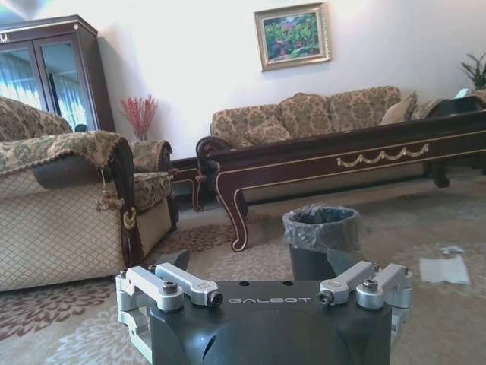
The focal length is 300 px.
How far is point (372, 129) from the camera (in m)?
1.37
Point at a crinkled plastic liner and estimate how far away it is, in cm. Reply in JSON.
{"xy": [316, 227], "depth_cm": 81.8}
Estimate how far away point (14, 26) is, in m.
2.90
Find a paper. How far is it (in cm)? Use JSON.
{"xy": [451, 270], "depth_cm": 96.3}
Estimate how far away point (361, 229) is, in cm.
88.1
